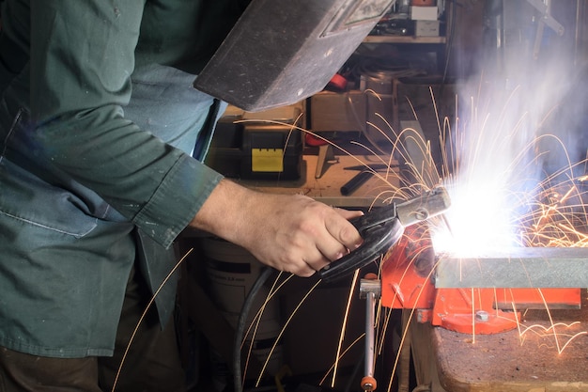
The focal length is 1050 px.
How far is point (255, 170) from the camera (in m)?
1.885
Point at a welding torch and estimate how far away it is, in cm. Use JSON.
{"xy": [386, 229], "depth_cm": 118.7}
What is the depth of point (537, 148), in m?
1.771
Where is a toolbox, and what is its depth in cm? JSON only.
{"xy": [258, 144], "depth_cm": 187.2}
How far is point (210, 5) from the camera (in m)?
1.238
